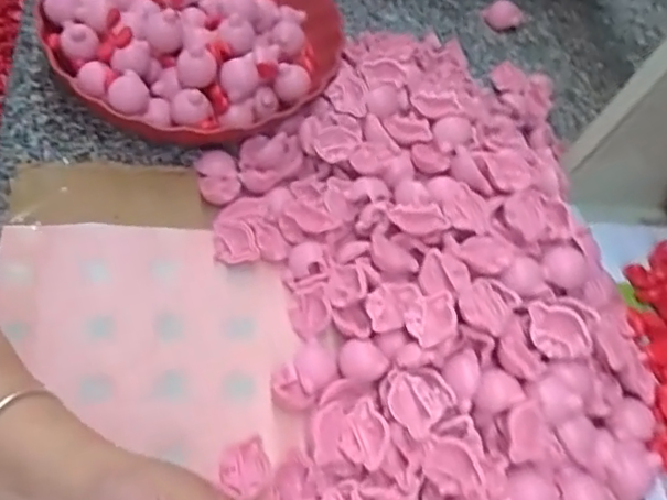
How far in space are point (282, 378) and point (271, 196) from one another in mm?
136

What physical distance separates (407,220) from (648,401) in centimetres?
18.0

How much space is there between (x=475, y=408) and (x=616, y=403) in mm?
90

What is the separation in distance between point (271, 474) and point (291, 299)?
0.358ft

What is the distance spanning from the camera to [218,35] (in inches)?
18.22

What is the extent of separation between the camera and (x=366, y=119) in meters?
0.473

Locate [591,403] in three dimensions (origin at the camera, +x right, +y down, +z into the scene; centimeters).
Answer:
(15.0, 8.9, 41.3)

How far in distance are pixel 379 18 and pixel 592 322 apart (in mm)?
361

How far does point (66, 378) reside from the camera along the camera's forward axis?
1.239 feet

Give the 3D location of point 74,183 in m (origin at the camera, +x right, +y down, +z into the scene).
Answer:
(-0.182, -0.047, 0.433)

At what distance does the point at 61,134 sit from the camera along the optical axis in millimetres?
460

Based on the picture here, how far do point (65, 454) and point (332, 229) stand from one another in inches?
8.77

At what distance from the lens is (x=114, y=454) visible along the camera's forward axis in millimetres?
301

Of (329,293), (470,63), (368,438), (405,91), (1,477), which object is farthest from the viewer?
(470,63)

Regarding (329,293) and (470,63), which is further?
(470,63)

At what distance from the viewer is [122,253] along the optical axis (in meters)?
0.421

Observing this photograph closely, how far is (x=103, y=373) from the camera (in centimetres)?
38.3

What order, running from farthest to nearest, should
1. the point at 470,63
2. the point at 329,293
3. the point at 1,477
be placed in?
1. the point at 470,63
2. the point at 329,293
3. the point at 1,477

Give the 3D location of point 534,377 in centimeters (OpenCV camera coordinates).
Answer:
(11.0, 7.0, 38.4)

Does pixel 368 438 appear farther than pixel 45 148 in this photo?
No

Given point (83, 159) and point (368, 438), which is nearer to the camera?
point (368, 438)

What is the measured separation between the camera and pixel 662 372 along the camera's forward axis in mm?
450

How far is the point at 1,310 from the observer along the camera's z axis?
383mm
